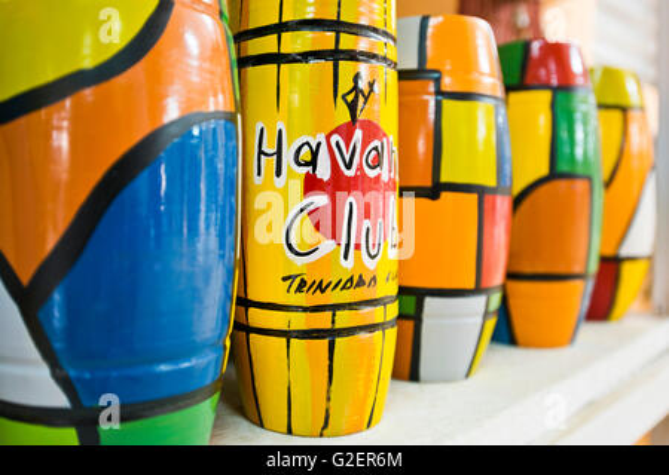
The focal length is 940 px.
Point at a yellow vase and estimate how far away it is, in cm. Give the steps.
Location: (623, 192)
Endpoints: (620, 316), (623, 70)
Apparent size = sqrt((623 - 620)^2 + (316 - 70)^2) = 246 px
Actual size: about 23.1 cm
Depth = focal length * actual size / apparent size = 940 * 23.1 / 246 = 88.3 cm
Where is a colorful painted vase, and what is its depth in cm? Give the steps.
Location: (452, 196)
Endpoints: (446, 380), (452, 15)
Apparent size = sqrt((452 - 446)^2 + (380 - 15)^2) = 365 px
Actual size: about 26.0 cm
Depth = focal length * actual size / apparent size = 940 * 26.0 / 365 = 67.0 cm
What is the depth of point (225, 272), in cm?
52.0
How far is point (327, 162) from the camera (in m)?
0.56
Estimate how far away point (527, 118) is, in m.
0.76
